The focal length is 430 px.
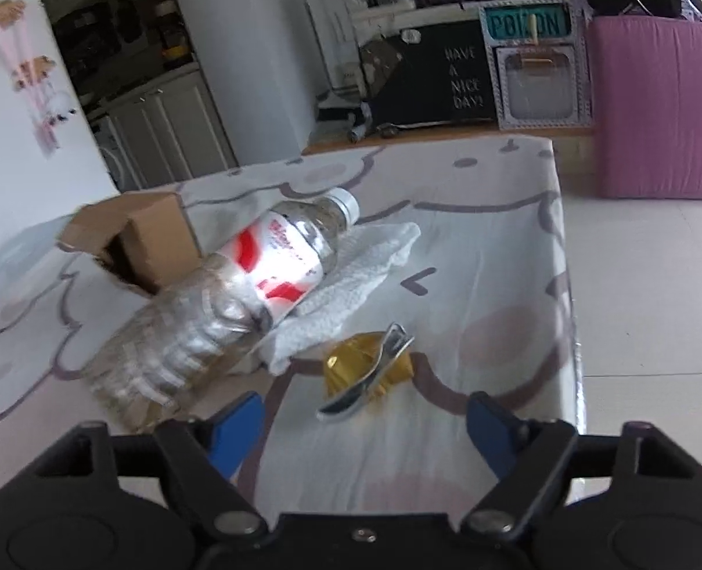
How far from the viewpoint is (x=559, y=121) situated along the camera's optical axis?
5.409ft

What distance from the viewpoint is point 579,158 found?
67.35 inches

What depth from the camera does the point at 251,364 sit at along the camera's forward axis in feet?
0.852

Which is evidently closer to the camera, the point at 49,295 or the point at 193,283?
the point at 193,283

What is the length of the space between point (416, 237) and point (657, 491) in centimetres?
25.7

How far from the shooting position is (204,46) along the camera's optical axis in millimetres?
1939

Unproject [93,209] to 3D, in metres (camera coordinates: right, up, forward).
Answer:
(-0.248, 0.073, 0.359)

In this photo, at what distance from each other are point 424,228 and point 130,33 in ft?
10.677

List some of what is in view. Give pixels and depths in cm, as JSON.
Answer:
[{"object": "open cardboard box", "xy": [137, 236], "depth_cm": 32.0}, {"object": "table", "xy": [492, 236], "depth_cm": 30.1}, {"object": "gold wrapper", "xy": [367, 367], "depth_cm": 21.2}, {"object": "crumpled plastic bottle", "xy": [237, 288], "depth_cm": 24.1}, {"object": "white tissue", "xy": [352, 277], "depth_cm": 28.6}]

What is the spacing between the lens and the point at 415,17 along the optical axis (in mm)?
1646

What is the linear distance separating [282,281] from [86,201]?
1.220 meters

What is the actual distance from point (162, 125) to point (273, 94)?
830 millimetres

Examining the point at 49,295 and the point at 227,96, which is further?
the point at 227,96

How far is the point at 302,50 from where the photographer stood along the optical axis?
2.097 metres

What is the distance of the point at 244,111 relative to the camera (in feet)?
7.018

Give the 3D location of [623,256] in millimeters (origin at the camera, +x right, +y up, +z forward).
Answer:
(948, 104, 1295)

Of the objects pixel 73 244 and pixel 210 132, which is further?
pixel 210 132

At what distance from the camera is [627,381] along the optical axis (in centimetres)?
94.2
